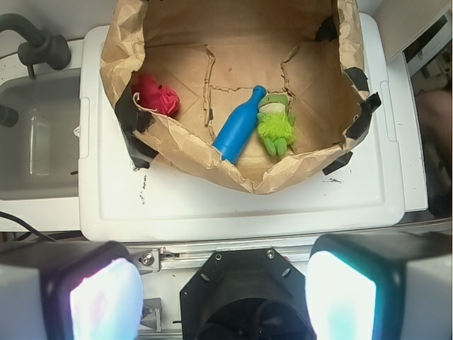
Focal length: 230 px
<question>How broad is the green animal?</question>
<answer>42 mm</answer>
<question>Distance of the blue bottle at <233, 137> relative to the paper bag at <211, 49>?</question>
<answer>133 mm</answer>
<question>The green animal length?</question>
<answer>71 mm</answer>
